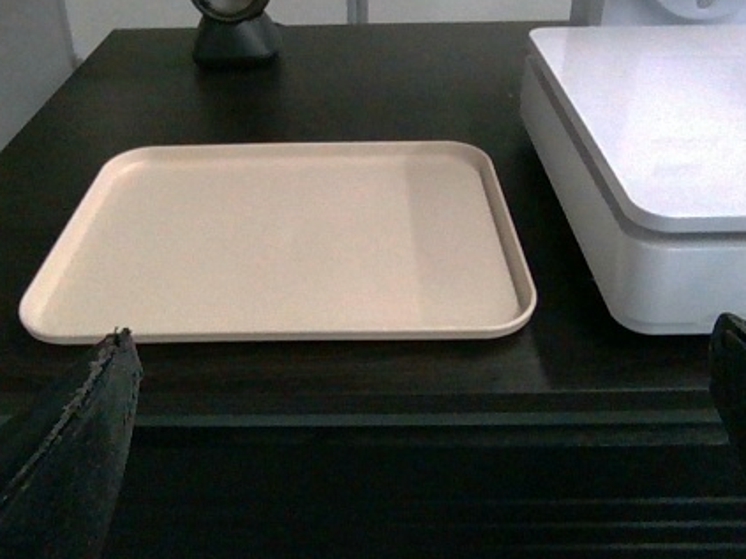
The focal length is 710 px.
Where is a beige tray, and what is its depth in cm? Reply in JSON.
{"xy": [267, 242], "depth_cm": 48.1}
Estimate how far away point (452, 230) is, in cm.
48.4
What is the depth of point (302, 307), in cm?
42.5
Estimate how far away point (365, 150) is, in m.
0.574
